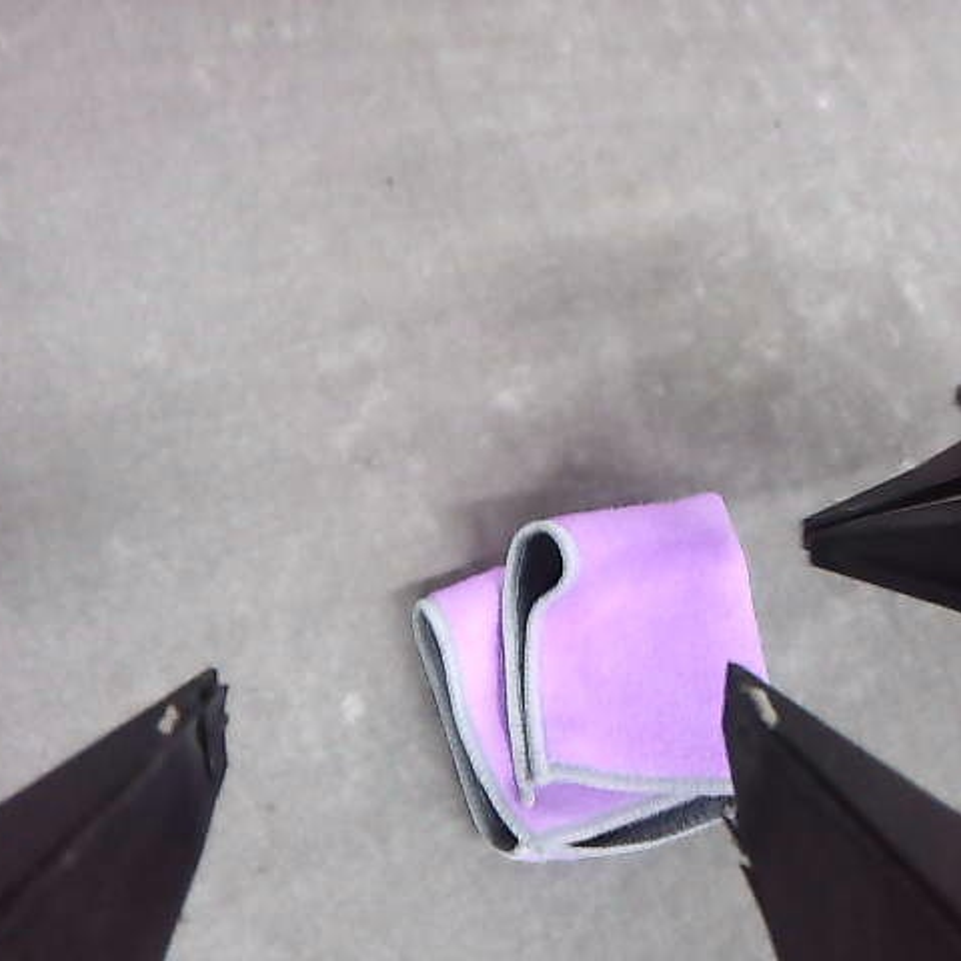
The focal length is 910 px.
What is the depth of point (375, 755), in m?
0.337
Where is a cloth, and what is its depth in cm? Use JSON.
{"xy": [577, 659], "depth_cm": 35.3}
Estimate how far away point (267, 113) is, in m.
0.401
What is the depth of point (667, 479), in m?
0.411
